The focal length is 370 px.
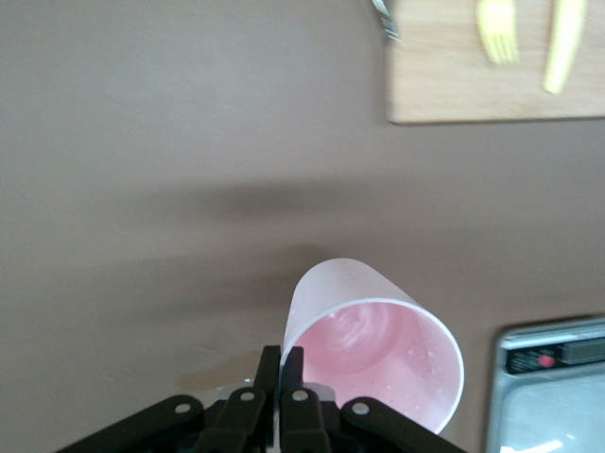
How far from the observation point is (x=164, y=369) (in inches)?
12.86

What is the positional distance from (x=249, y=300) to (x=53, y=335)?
0.540 feet

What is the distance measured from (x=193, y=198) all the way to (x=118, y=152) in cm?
6.4

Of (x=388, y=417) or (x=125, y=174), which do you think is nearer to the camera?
(x=388, y=417)

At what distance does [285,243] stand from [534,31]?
26.6cm

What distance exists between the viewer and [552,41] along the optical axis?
0.975ft

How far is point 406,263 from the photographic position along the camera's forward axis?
1.106 feet

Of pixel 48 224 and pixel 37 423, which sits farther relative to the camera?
pixel 37 423

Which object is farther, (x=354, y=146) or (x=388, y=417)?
(x=354, y=146)

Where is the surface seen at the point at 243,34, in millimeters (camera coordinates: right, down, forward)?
(-46, -146, 269)

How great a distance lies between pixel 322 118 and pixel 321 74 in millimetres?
33

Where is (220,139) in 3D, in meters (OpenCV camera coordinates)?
(-0.066, -0.071, 0.285)

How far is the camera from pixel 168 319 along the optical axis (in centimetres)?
31.6

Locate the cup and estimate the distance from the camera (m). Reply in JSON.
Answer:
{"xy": [378, 344], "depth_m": 0.214}

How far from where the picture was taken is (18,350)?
11.90 inches

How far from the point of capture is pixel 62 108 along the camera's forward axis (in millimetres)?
264

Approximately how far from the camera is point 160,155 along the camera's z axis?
0.28 metres

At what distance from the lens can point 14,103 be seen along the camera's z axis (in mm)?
258
